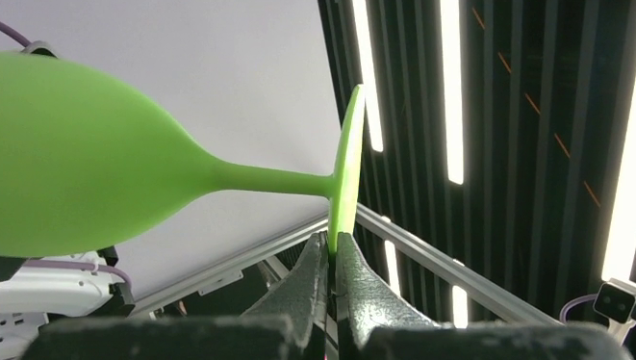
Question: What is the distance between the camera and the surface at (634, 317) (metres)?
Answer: The depth is 0.479 metres.

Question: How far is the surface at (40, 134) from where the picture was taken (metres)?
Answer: Its depth is about 0.118 metres.

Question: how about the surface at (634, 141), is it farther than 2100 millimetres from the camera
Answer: Nope

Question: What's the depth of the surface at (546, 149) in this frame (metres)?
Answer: The camera is 1.743 metres from the surface at (546, 149).

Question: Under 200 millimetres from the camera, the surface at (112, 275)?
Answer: Nope

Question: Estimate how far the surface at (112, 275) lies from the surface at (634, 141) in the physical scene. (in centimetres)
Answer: Straight line: 160.7 centimetres.

